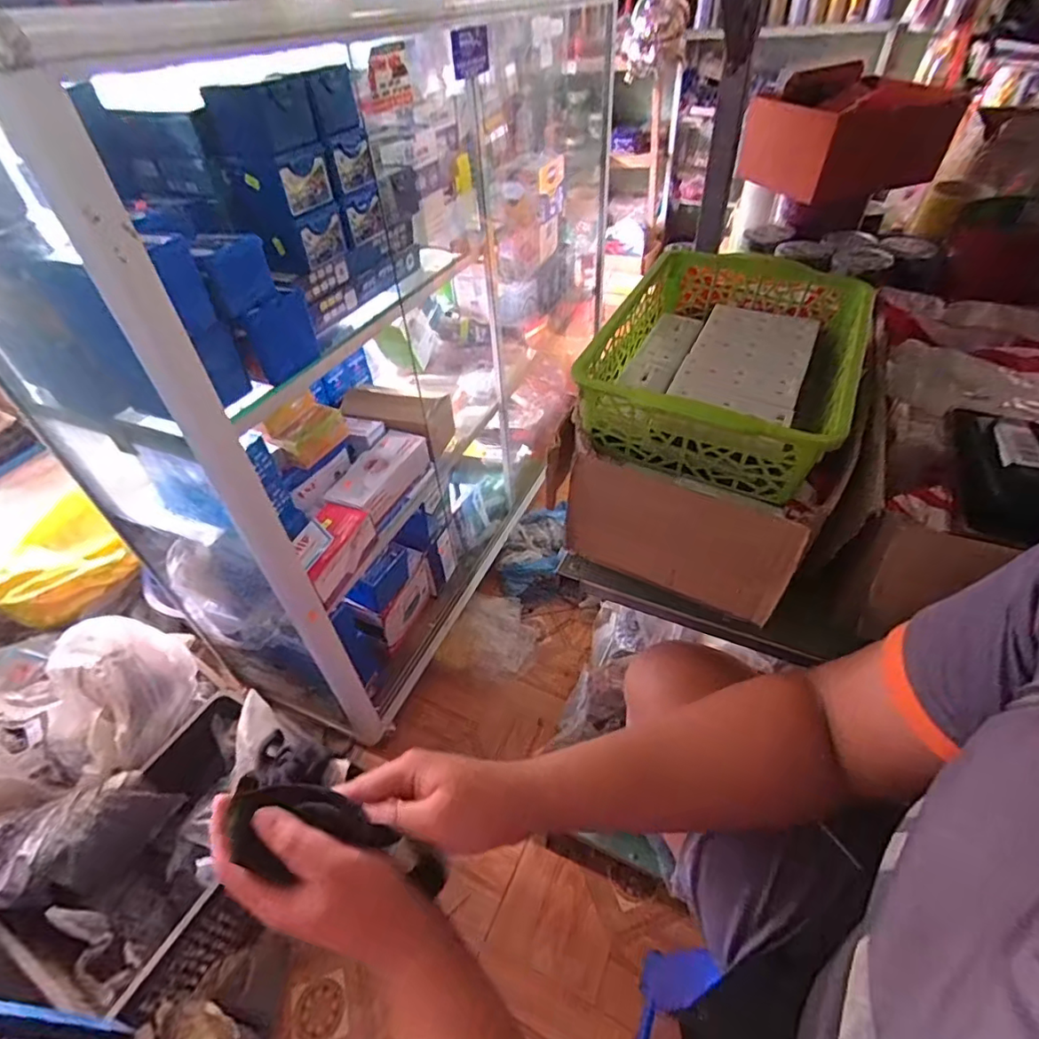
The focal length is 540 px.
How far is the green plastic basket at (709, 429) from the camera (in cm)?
52.4
